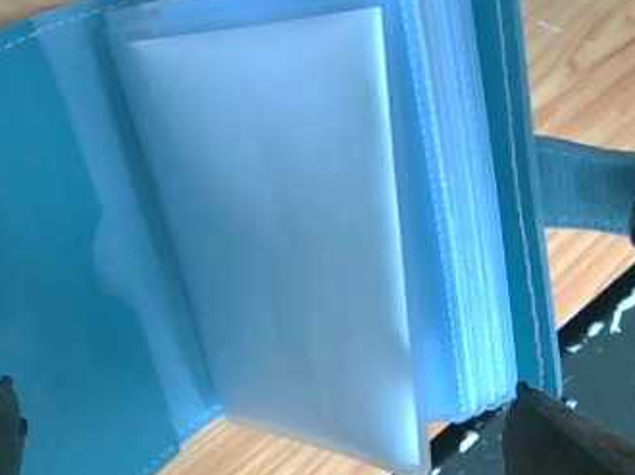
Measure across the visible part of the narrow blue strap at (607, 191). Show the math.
Physical size ≈ 1.4 cm
Opposite edges: (603, 231), (613, 150)
Apparent size = sqrt((613 - 603)^2 + (231 - 150)^2) = 82 px
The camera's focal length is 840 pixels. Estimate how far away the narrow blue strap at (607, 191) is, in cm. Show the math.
Distance = focal length * physical size / apparent size = 840 * 1.4 / 82 = 14.3 cm
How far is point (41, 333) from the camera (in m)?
0.170
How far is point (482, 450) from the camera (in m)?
0.266
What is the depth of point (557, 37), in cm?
22.9
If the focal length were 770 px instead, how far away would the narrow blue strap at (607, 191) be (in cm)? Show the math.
Distance = focal length * physical size / apparent size = 770 * 1.4 / 82 = 13.1 cm
